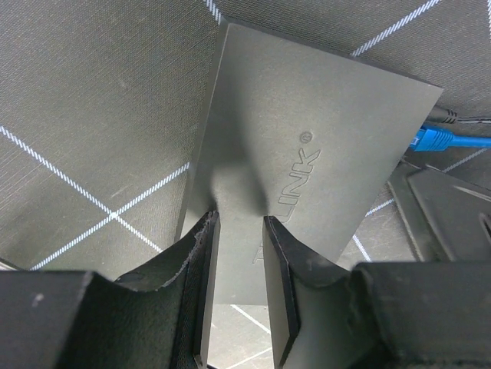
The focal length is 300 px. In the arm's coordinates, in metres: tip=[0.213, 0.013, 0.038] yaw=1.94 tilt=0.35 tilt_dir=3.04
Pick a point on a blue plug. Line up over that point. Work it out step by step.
Blue plug: at (432, 138)
Going straight down, the gripper lands at: (237, 215)
Offset right in the picture ≈ 0.105 m
Offset up in the picture ≈ 0.033 m
Picture right, in the arm's axes = (cos(yaw), sin(yaw)) = (cos(1.94), sin(1.94)) = (-0.361, 0.933)
Picture up, in the arm's axes = (-sin(yaw), cos(yaw)) = (-0.933, -0.361)
Move = offset right × picture right + offset up × picture up = 0.105 × (-0.361, 0.933) + 0.033 × (-0.933, -0.361) = (-0.069, 0.086) m
New position = tip + move = (0.213, 0.013) + (-0.069, 0.086) = (0.144, 0.099) m
Length of the move = √((-0.069)² + 0.086²) = 0.110 m
Already lined up (within 0.02 m)? 0.110 ≥ 0.02, so no
